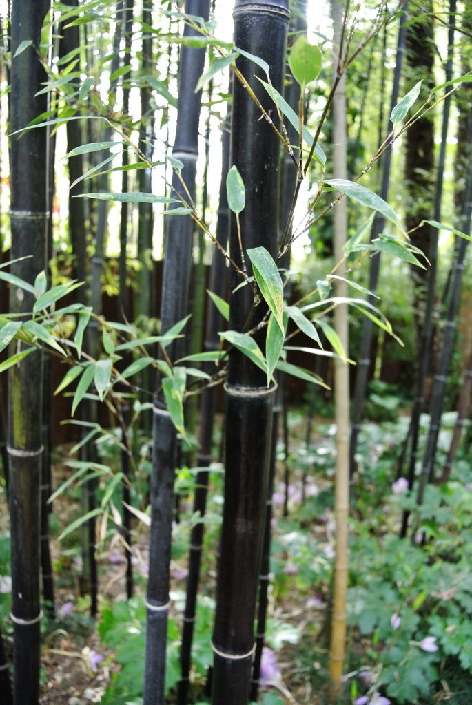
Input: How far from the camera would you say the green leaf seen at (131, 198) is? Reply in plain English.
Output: From the look of it, the green leaf seen at (131, 198) is 69.0cm from the camera.
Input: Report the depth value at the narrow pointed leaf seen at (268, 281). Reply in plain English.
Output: Measured from the camera, the narrow pointed leaf seen at (268, 281) is 66.0cm away.
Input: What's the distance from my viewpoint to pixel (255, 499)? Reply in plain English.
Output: In camera coordinates, pixel (255, 499) has a depth of 85.5cm.
